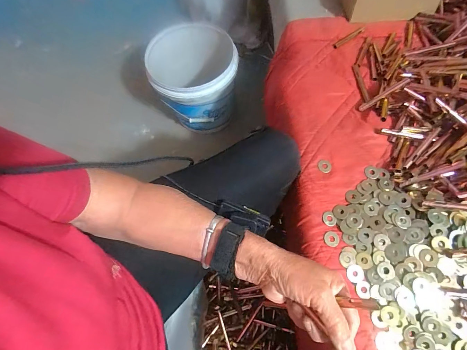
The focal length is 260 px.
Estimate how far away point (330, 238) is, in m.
0.370
